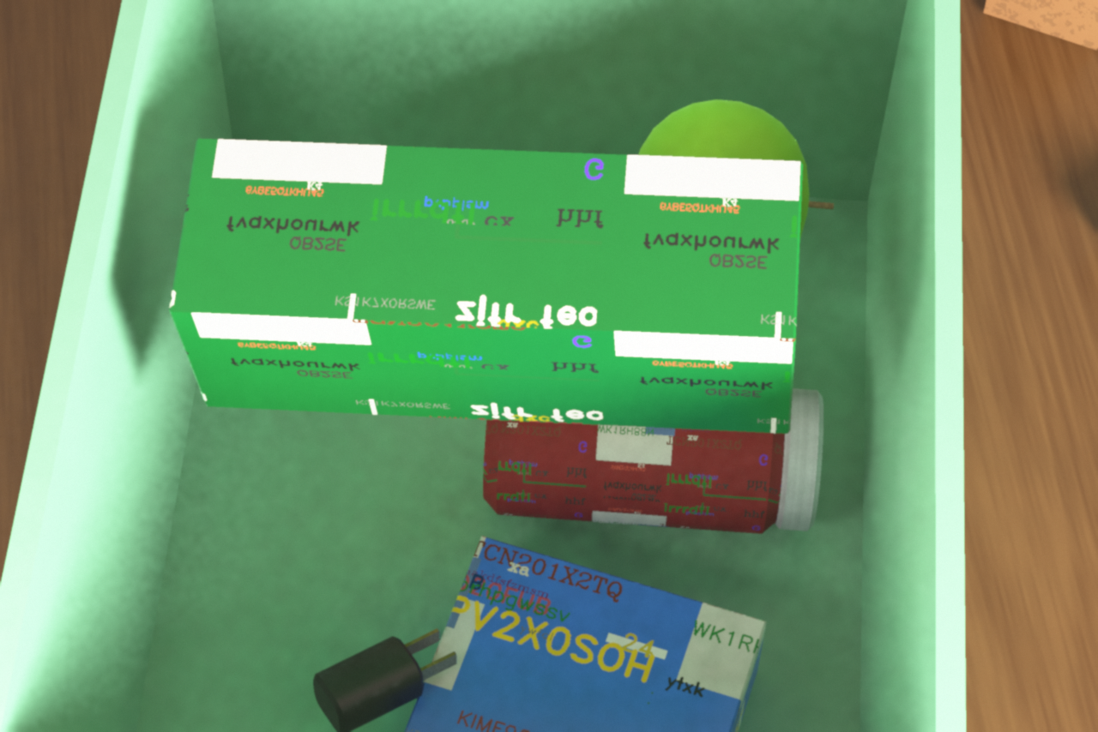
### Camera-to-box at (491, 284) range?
about 89.6 centimetres

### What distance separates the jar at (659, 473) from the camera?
about 104.3 centimetres

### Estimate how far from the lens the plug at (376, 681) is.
about 98.0 centimetres

